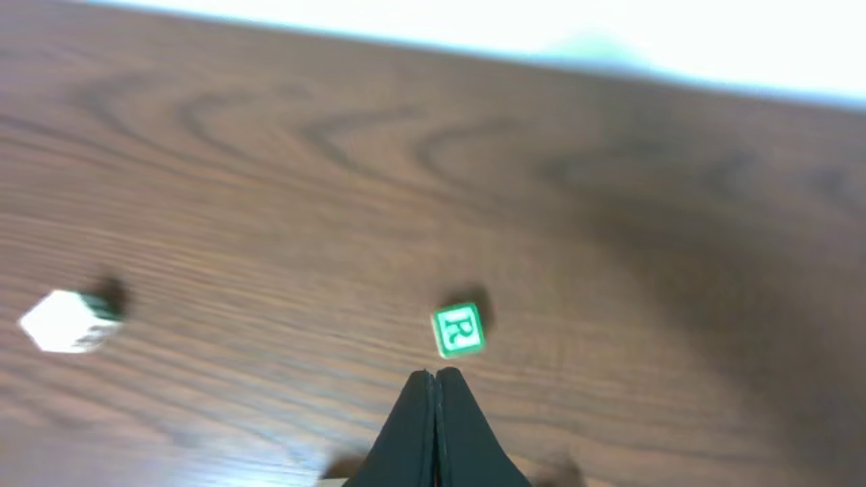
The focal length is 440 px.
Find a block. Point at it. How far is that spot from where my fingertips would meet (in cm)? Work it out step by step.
Where the fingertips would meet: at (428, 402), depth ≈ 9.5 cm
Block: at (71, 323), depth ≈ 29.6 cm
Forward = object depth − fingertip depth = 29.6 − 9.5 = 20.1 cm
Right of the fingertips ≈ -24.4 cm
Down from the fingertips ≈ 2.1 cm
Distance = √(forward² + right² + down²) = √(20.1² + (-24.4)² + 2.1²) = 31.7 cm
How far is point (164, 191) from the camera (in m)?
0.356
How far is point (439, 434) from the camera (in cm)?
6.8
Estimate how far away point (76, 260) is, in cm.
33.9
